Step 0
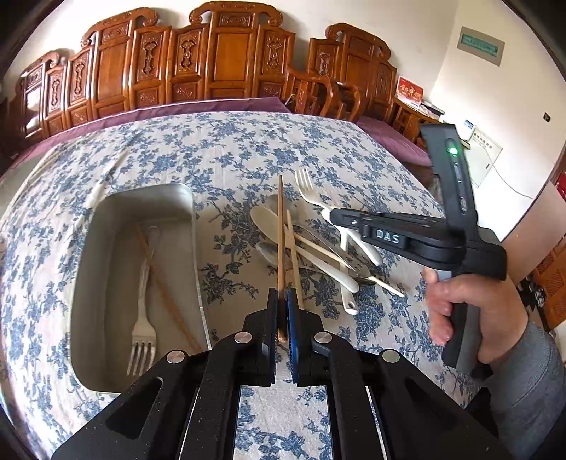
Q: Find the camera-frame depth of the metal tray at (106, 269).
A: 0.183 m
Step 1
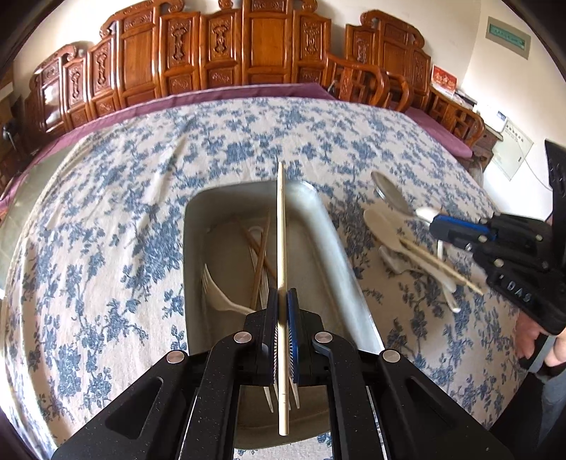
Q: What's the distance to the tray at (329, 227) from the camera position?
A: 0.178 m
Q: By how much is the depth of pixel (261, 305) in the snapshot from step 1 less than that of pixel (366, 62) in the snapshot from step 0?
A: 0.820 m
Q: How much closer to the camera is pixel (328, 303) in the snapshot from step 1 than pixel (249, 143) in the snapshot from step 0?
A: 0.221 m
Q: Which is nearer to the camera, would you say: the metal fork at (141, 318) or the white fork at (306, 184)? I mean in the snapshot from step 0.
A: the metal fork
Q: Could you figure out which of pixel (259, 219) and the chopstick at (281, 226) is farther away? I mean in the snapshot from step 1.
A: pixel (259, 219)
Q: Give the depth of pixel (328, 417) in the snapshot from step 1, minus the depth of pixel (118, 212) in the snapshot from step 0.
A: -0.074 m
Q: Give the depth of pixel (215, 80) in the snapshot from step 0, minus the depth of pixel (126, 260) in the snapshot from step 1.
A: 0.702 m
